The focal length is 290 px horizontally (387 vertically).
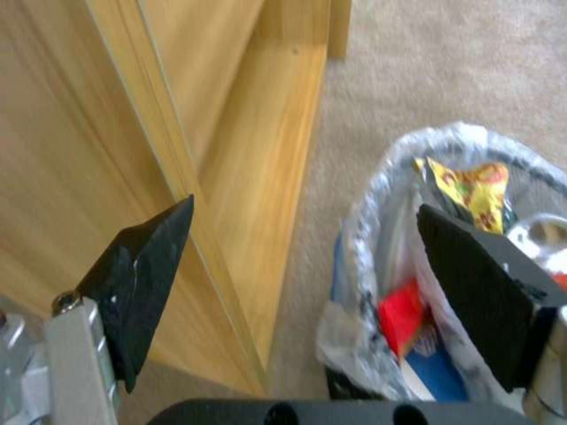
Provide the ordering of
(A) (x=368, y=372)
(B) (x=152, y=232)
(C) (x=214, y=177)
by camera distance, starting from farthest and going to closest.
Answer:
(C) (x=214, y=177) > (A) (x=368, y=372) > (B) (x=152, y=232)

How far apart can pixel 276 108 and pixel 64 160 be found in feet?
1.76

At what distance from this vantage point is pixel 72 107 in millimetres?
107

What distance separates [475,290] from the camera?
90 millimetres

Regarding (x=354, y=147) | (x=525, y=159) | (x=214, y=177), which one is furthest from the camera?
(x=354, y=147)

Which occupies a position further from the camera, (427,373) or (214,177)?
(214,177)

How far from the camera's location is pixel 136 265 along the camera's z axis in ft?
0.28

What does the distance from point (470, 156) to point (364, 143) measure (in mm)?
442

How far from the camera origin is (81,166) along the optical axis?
0.13 meters

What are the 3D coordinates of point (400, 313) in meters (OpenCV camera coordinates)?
(0.100, 0.064, 0.245)

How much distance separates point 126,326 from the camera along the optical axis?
7.9 centimetres

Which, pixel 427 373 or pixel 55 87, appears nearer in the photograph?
pixel 55 87

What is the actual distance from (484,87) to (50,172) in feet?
3.12

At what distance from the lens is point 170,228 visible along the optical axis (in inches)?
4.25

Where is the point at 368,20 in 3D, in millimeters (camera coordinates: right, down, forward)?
(279, -470, 931)

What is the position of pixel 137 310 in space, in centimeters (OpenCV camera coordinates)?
(-4.3, 2.2, 8.5)

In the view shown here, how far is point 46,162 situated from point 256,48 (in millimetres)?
644

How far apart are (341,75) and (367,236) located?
0.65 metres

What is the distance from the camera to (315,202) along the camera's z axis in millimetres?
638

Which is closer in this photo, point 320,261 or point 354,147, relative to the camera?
point 320,261

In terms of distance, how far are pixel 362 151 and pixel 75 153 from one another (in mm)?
642

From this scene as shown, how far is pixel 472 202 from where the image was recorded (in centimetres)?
23.5

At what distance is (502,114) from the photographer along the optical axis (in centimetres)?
73.3
